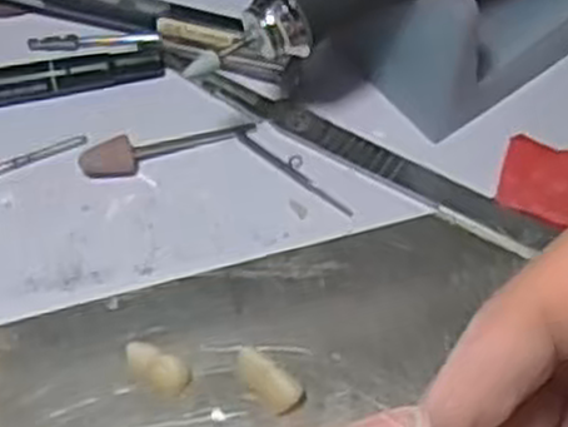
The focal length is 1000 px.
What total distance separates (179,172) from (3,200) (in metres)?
0.044

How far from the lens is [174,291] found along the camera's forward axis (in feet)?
0.818

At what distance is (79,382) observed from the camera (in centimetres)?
23.7

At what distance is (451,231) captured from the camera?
255mm

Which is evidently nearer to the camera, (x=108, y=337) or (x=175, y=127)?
(x=108, y=337)

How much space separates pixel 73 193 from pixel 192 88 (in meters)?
0.042

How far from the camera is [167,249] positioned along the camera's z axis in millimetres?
256

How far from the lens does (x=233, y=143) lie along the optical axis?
0.888 feet

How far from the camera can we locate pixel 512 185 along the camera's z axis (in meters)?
0.258

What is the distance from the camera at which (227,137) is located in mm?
272

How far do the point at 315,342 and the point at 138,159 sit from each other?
2.72 inches

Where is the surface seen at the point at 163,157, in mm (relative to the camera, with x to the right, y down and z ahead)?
(-31, -15, 269)

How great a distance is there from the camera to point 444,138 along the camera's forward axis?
26.9 cm

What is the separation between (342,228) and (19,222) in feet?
0.264

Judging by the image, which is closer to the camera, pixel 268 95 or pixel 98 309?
pixel 98 309

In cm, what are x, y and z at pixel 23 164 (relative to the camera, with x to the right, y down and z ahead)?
(-6.7, -1.3, 27.0)

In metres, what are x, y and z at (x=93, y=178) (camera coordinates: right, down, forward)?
(-0.048, -0.009, 0.267)

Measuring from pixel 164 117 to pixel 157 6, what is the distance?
34 mm

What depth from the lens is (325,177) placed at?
26.4 cm

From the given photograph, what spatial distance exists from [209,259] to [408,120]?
0.217 feet

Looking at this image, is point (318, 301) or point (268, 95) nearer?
point (318, 301)
